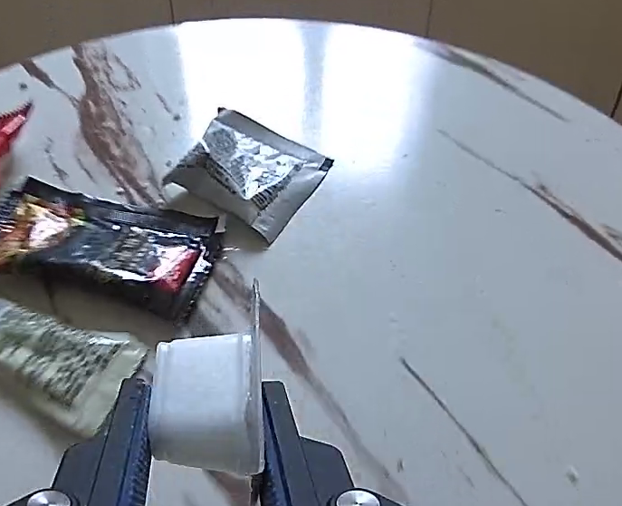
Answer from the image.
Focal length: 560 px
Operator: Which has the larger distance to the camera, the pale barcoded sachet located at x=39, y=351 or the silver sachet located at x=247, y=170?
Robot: silver sachet
